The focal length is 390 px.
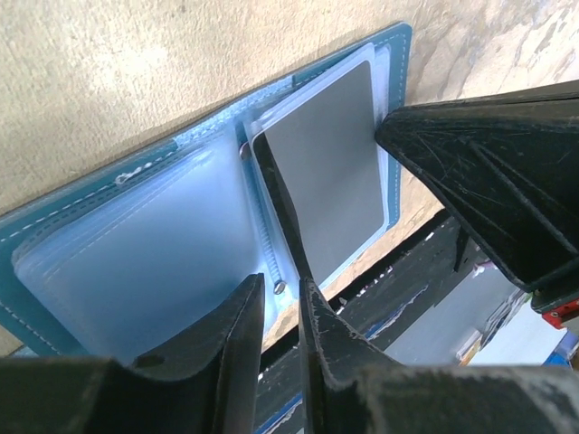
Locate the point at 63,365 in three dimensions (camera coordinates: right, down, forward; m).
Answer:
(-0.019, 0.013, 0.033)

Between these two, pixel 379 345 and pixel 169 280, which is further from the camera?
pixel 379 345

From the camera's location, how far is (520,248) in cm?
13.3

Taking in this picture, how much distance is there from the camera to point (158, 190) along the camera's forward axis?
0.344 ft

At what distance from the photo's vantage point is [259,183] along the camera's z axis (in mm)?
131

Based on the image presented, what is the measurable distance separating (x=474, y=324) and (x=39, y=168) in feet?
2.064

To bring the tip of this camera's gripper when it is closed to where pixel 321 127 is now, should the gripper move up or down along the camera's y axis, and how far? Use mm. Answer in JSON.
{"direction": "up", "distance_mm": 56}

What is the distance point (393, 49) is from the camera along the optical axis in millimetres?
146

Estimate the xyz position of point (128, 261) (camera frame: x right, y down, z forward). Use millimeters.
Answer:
(-44, 12, 106)

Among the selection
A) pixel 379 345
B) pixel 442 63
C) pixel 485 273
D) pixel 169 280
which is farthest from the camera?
pixel 485 273

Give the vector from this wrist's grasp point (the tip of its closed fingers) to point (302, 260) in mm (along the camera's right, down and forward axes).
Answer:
(8, -8, 7)

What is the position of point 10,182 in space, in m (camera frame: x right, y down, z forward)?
(-0.063, -0.008, 0.088)

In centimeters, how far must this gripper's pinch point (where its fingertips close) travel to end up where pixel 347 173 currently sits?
5.1

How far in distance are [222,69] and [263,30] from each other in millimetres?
16

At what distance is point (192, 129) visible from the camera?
0.354ft

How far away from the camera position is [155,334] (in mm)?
123

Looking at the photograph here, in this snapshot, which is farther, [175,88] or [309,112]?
[309,112]

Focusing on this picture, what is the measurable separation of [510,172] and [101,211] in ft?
0.407

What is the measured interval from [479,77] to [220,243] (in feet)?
0.562

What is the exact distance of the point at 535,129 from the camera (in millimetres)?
113

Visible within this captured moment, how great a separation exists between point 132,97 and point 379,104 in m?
0.094

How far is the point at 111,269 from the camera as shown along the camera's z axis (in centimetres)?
10.3

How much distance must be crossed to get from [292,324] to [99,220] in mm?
140

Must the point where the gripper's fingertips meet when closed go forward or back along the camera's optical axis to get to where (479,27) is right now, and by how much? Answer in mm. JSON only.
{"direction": "forward", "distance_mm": 34}

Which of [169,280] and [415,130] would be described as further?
[415,130]

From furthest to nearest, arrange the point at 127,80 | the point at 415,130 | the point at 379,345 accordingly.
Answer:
1. the point at 379,345
2. the point at 415,130
3. the point at 127,80

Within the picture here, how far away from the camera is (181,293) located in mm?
124
